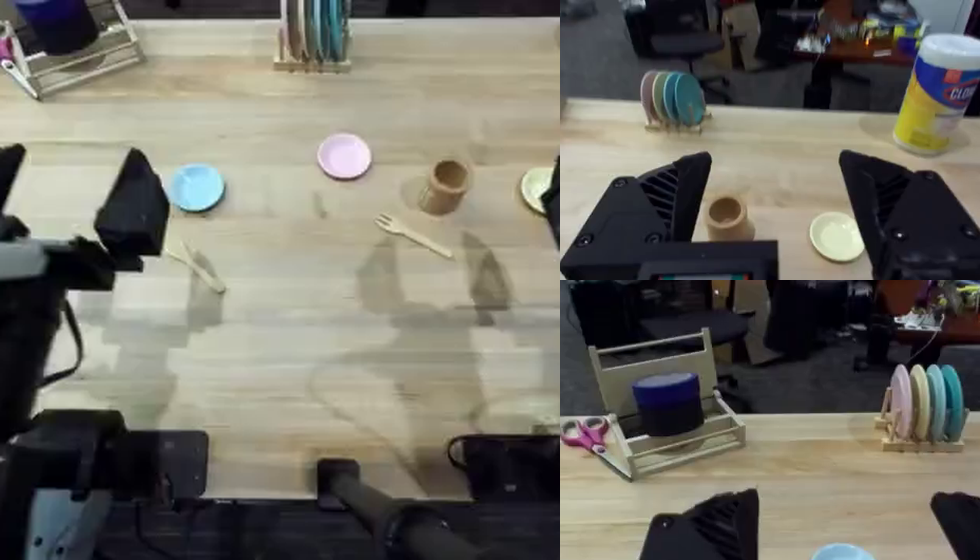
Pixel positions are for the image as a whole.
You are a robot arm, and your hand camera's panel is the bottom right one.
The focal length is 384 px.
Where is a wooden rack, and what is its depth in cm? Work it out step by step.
Position in the image: (656, 465)
Edge pixels: (609, 414), (716, 381)
Apparent size = sqrt((716 - 609)^2 + (414 - 381)^2) = 112 px
Physical size ≈ 18.1 cm
Distance from the camera = focal length * physical size / apparent size = 384 * 18.1 / 112 = 62.1 cm
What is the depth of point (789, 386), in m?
2.75
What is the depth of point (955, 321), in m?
1.45
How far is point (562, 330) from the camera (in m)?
3.71
